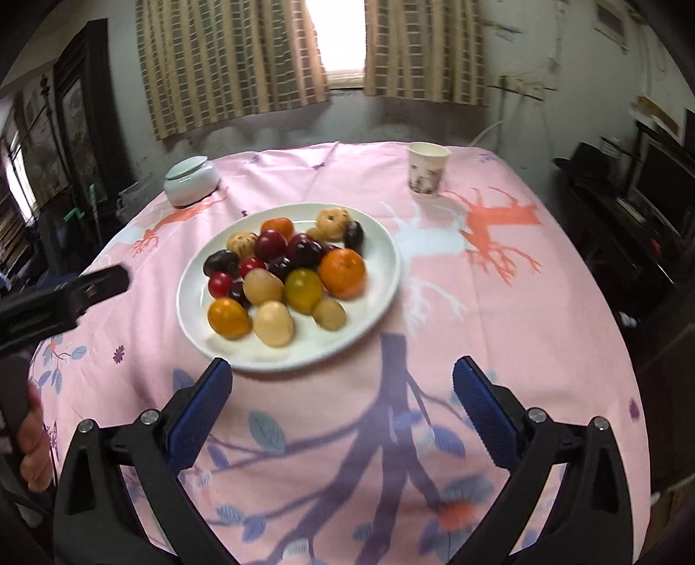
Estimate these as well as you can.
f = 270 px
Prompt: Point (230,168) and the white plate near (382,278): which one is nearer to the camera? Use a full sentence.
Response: From the camera's viewpoint, the closer of point (230,168) and the white plate near (382,278) is the white plate near (382,278).

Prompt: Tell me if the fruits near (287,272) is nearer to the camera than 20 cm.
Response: no

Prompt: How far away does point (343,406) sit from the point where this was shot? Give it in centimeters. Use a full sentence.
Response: In camera coordinates, point (343,406) has a depth of 20.3 cm.

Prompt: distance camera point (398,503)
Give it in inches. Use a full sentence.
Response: Looking through the camera, point (398,503) is about 5.5 in away.

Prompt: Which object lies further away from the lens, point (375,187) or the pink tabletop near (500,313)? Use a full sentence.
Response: As for point (375,187) and the pink tabletop near (500,313), the farther away is point (375,187).

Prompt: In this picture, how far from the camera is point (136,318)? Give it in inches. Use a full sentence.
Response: From the viewpoint of this photo, point (136,318) is 11.2 in away.

